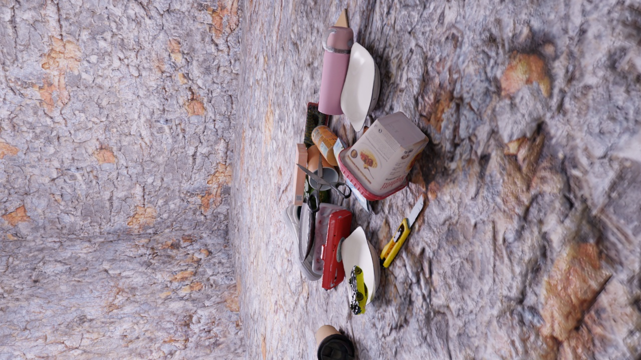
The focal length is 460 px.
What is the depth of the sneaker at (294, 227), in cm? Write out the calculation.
Edge pixels: (290, 205), (312, 280)
Actual size across the view ≈ 23.3 cm
Size in the image = √((312 − 290)² + (280 − 205)²) = 78 px
Distance from the camera = focal length × actual size ÷ size in the image = 460 × 23.3 ÷ 78 = 137.4 cm
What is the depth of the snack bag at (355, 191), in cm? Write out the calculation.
Edge pixels: (337, 138), (369, 213)
Actual size across the view ≈ 18.2 cm
Size in the image = √((369 − 337)² + (213 − 138)²) = 82 px
Distance from the camera = focal length × actual size ÷ size in the image = 460 × 18.2 ÷ 82 = 102.1 cm
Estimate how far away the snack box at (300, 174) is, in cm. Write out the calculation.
Edge pixels: (302, 143), (298, 205)
Actual size across the view ≈ 17.5 cm
Size in the image = √((302 − 298)² + (205 − 143)²) = 62 px
Distance from the camera = focal length × actual size ÷ size in the image = 460 × 17.5 ÷ 62 = 129.8 cm
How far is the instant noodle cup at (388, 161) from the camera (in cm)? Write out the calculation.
Edge pixels: (354, 185), (418, 127)
Actual size across the view ≈ 15.0 cm
Size in the image = √((418 − 354)² + (185 − 127)²) = 86 px
Distance from the camera = focal length × actual size ÷ size in the image = 460 × 15.0 ÷ 86 = 80.2 cm
